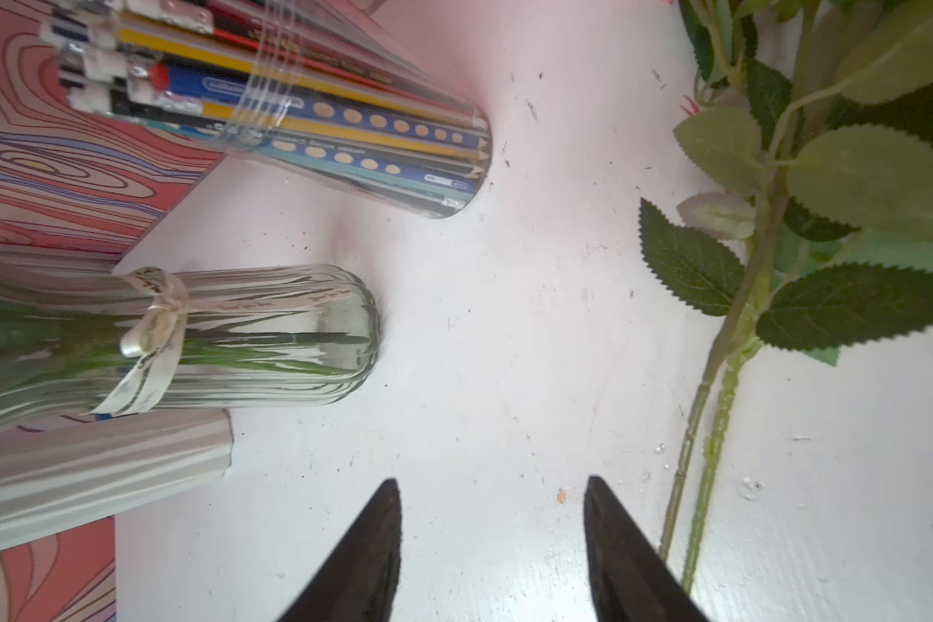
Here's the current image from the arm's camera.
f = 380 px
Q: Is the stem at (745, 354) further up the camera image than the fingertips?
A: Yes
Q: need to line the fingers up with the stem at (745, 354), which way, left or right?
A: Right
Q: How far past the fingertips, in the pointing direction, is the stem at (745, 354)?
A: Roughly 7.5 cm
